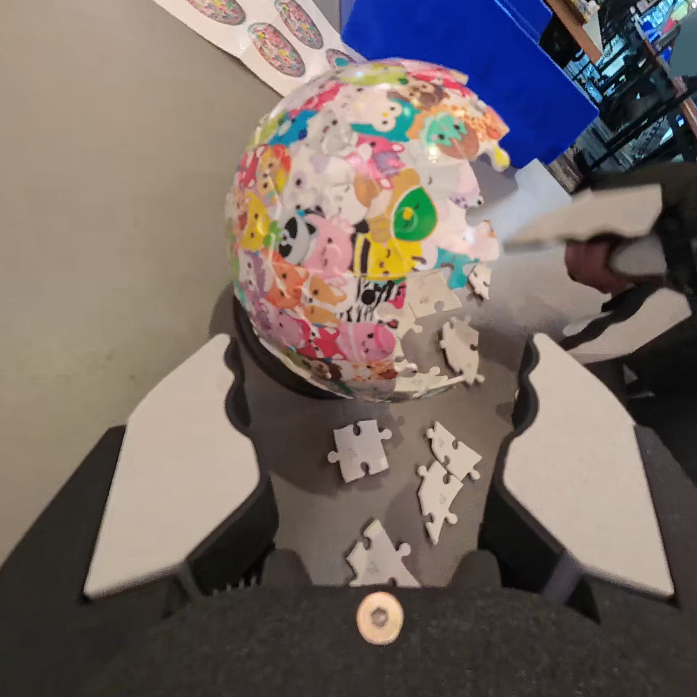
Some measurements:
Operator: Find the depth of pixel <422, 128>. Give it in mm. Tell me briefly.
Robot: The estimated depth of pixel <422, 128> from the camera is 97 millimeters.
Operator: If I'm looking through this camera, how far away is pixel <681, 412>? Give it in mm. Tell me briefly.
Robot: Pixel <681, 412> lies at roughly 311 millimeters from the camera.
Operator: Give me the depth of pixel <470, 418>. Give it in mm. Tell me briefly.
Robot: Pixel <470, 418> is at a depth of 243 millimeters.
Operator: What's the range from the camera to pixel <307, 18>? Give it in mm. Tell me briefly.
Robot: From the lens, pixel <307, 18> is about 340 millimeters away.
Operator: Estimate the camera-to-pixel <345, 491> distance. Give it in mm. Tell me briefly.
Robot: From where the picture was taken, pixel <345, 491> is about 181 millimeters away.
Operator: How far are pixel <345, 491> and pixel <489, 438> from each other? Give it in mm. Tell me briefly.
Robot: The actual distance between pixel <345, 491> and pixel <489, 438> is close to 117 millimeters.
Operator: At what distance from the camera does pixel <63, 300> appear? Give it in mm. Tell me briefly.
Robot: Looking through the camera, pixel <63, 300> is about 158 millimeters away.
